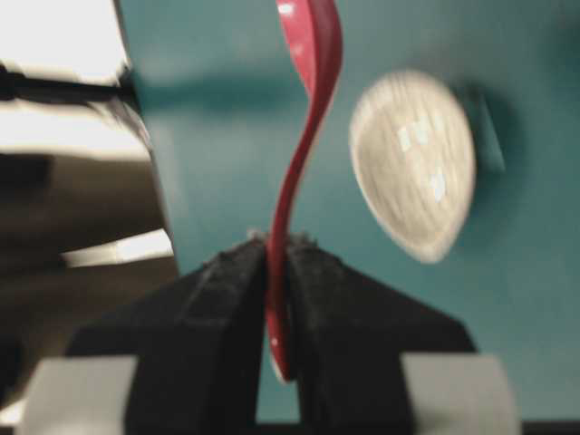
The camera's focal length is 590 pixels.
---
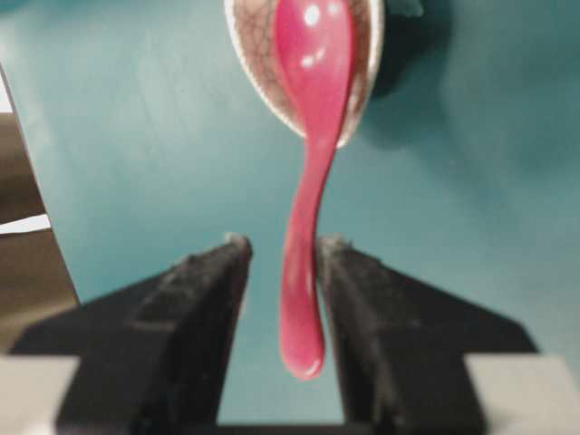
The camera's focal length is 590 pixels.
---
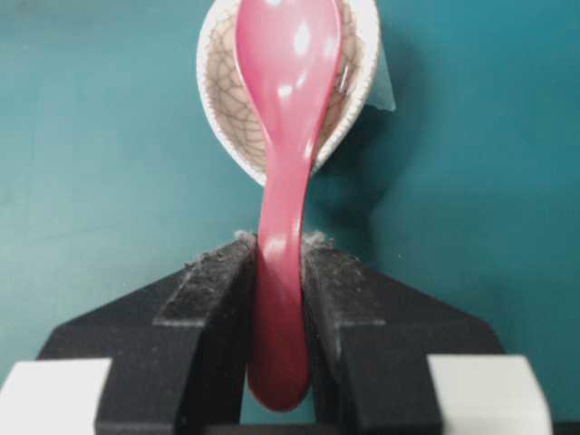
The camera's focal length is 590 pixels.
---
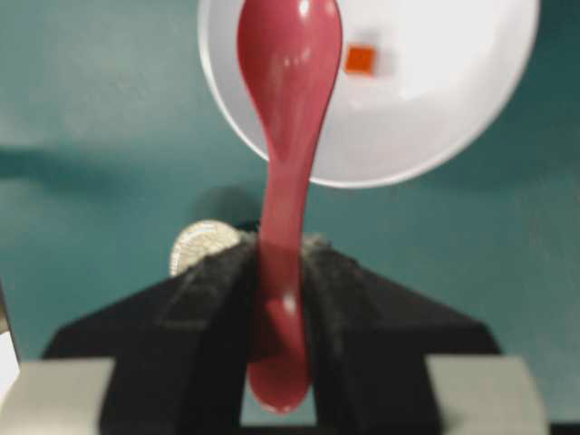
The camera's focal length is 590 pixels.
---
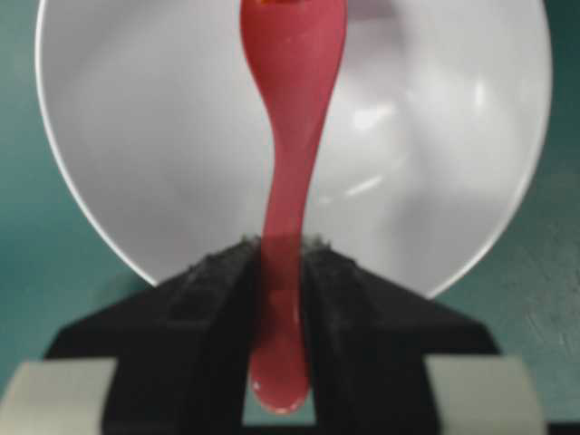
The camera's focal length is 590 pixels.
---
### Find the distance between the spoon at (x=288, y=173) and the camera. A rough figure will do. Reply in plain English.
The spoon at (x=288, y=173) is at a depth of 16 centimeters.

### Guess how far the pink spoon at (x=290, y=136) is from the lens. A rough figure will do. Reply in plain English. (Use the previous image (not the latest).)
The range from the camera to the pink spoon at (x=290, y=136) is 16 centimeters.

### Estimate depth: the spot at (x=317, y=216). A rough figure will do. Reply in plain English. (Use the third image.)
The distance from the camera to the spot at (x=317, y=216) is 20 centimeters.

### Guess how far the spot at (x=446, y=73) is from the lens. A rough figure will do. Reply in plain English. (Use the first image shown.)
From where the picture was taken, the spot at (x=446, y=73) is about 29 centimeters away.

